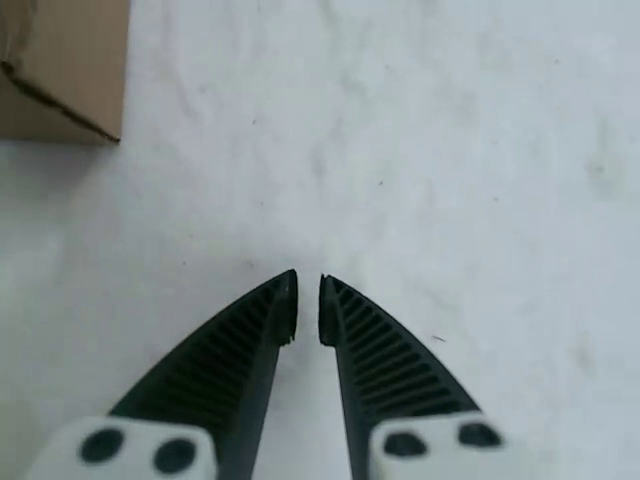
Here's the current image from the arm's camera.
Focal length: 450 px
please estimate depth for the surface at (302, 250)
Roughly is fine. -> 142 millimeters
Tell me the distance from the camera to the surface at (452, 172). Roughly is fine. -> 145 millimeters
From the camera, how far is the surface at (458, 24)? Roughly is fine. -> 143 millimeters
